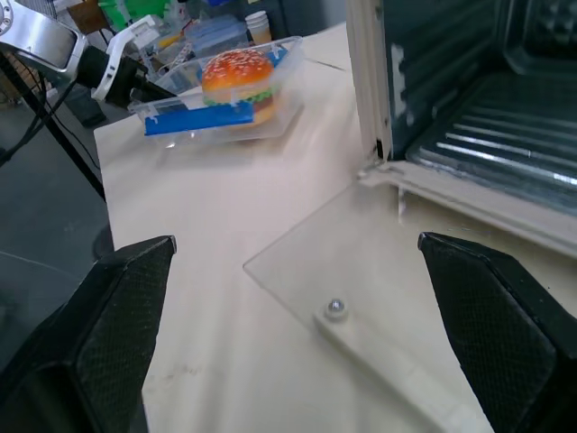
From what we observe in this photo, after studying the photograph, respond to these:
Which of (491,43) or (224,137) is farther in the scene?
(224,137)

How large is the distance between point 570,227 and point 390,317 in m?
0.111

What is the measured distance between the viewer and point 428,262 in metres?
0.099

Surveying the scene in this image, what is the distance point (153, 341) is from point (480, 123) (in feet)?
0.951

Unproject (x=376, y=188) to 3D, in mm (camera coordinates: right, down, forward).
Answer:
(80, -24, 306)

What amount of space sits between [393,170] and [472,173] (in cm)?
5.4

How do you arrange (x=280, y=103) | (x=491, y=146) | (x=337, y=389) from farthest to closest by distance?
(x=280, y=103) > (x=491, y=146) > (x=337, y=389)

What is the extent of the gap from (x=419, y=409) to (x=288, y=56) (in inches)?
14.86

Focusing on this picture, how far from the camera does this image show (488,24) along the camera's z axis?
0.303 metres

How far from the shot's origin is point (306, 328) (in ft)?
0.736

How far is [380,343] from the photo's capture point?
0.669ft

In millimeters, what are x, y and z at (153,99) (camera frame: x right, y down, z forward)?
(-168, -151, 455)

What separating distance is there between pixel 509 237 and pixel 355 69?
0.155 metres

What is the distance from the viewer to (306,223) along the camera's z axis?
298mm

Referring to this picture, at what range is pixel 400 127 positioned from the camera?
0.274 metres

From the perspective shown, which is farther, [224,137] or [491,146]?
[224,137]

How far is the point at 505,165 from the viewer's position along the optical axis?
0.797 ft

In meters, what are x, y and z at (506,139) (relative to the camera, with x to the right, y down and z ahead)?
(0.164, -0.057, 0.259)

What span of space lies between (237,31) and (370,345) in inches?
38.51

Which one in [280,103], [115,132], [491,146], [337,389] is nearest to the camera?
[337,389]

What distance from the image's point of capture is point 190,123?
0.411 meters

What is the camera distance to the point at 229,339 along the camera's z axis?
234 millimetres

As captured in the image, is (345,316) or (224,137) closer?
(345,316)
